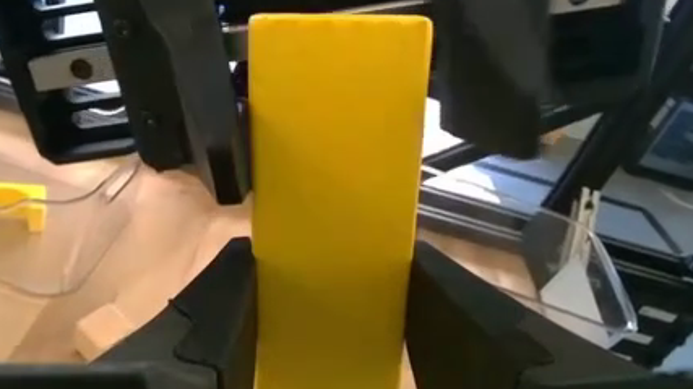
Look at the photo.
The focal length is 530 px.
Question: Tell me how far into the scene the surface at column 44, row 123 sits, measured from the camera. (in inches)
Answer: 6.2 inches or so.

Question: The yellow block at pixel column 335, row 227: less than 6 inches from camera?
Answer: Yes.

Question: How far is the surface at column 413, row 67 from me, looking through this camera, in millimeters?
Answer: Its depth is about 88 millimeters.

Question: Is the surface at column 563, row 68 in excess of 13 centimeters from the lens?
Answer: Yes.

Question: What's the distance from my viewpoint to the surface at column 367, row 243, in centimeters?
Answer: Around 9.6 centimeters.

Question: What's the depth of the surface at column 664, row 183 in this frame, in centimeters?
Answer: It's about 338.7 centimeters away.

